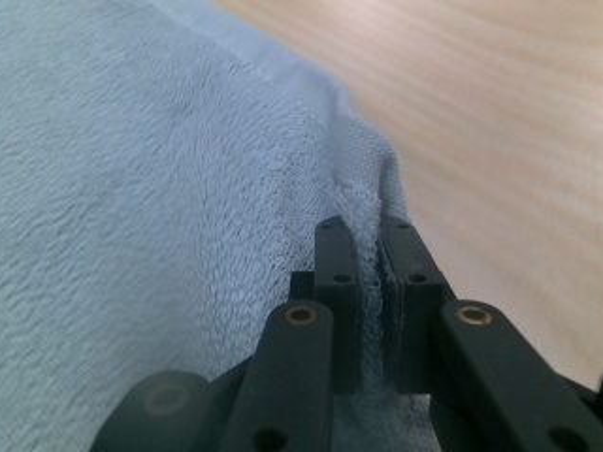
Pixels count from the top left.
[INFO] true distance the towel at pixel x=98, y=189 to pixel x=72, y=409: 0.066 meters
[INFO] larger camera distance pixel x=445, y=307 or the towel at pixel x=98, y=189: the towel at pixel x=98, y=189
[INFO] depth to pixel x=287, y=332: 0.065 meters
[INFO] pixel x=72, y=409 range from camera: 0.093 meters
